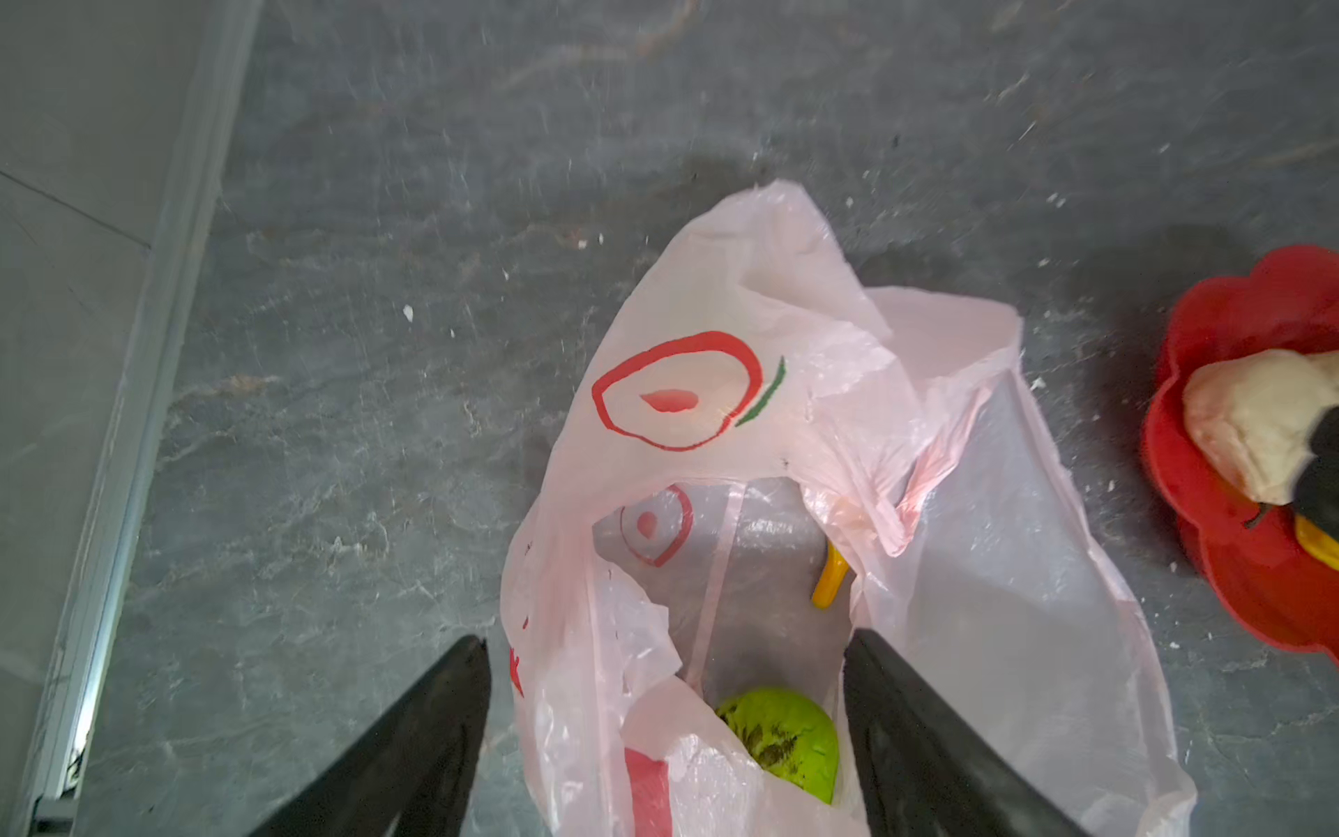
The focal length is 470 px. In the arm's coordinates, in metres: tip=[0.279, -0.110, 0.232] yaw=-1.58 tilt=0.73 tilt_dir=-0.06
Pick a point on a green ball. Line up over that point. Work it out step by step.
Green ball: pixel (778, 722)
Where the gripper would land: (655, 613)
Gap right in the image: about 0.067 m
Gap up in the image: about -0.063 m
Image right, in the arm's axes = (cos(yaw), sin(yaw)) = (cos(-1.58), sin(-1.58)) = (-0.009, -1.000)
Image up, in the arm's axes = (-sin(yaw), cos(yaw)) = (1.000, -0.009)
Move = gap right * image right + gap up * image up = 0.067 * (-0.009, -1.000) + (-0.063) * (1.000, -0.009) = (-0.064, -0.066) m
New position = tip + move = (0.279, -0.110) + (-0.064, -0.066) = (0.215, -0.176) m
Length of the move = sqrt((-0.064)^2 + (-0.066)^2) = 0.092 m
Already lined up (within 0.02 m)? 0.092 >= 0.02, so no
